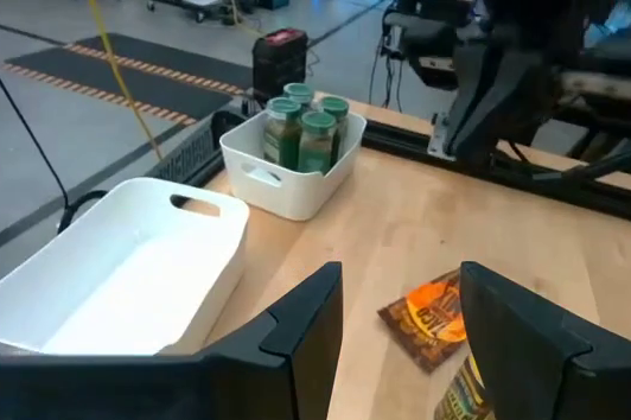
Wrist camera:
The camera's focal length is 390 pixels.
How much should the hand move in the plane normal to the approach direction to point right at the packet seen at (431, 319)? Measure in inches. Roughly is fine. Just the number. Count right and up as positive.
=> (2, -7)
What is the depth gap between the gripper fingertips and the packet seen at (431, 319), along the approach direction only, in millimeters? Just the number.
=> 252
